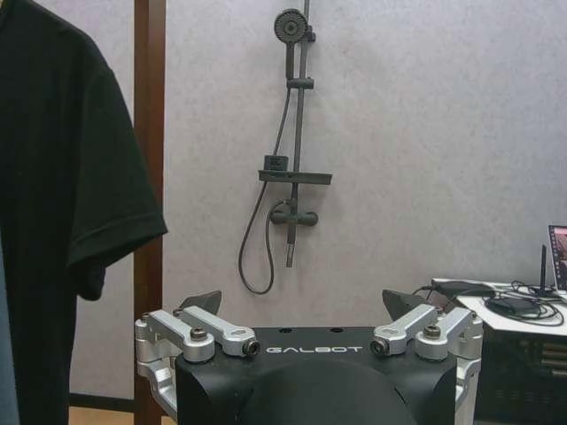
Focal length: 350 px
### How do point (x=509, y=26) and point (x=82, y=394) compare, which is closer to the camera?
point (x=509, y=26)

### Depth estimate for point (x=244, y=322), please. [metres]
approx. 1.49 meters

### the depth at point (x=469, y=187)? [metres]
approx. 1.36 meters

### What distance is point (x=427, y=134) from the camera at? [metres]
approx. 1.36 meters

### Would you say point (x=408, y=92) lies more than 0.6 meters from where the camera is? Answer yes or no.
yes

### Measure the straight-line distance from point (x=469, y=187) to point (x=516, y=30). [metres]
approx. 0.61 meters

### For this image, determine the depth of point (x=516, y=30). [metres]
approx. 1.30 meters

